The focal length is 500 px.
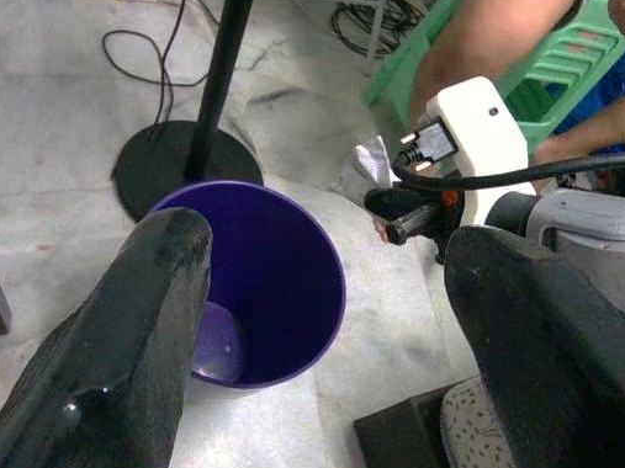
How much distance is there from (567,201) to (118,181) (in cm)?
80.8

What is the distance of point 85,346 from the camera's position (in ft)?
0.20

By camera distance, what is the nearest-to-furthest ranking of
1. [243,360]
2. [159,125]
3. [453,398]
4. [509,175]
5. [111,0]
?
[509,175], [453,398], [243,360], [159,125], [111,0]

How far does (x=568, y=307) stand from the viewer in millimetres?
70

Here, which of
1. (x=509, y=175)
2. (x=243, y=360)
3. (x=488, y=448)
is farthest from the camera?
(x=243, y=360)

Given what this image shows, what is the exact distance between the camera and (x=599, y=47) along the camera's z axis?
0.91m

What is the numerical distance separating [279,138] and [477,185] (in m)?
0.91

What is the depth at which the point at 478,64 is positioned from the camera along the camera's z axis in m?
0.73

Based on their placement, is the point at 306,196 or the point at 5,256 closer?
the point at 5,256

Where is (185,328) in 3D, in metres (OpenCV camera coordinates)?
(-0.021, 0.015, 0.082)

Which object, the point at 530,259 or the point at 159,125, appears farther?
the point at 159,125

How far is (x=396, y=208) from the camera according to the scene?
1.005 feet

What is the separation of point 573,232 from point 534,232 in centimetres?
1.8

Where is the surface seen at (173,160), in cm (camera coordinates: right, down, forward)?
(-26.9, -14.2, 96.2)

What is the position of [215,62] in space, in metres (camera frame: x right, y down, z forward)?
(-0.147, -0.261, 0.748)

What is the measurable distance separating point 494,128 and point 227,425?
0.69m

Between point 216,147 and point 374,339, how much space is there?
492mm

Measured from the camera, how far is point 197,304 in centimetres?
9.2

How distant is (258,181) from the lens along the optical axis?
1.01 metres

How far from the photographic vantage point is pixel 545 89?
3.621 feet

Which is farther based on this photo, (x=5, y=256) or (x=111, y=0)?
(x=111, y=0)

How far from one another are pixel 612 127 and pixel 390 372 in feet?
2.27

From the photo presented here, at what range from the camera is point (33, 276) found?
794mm
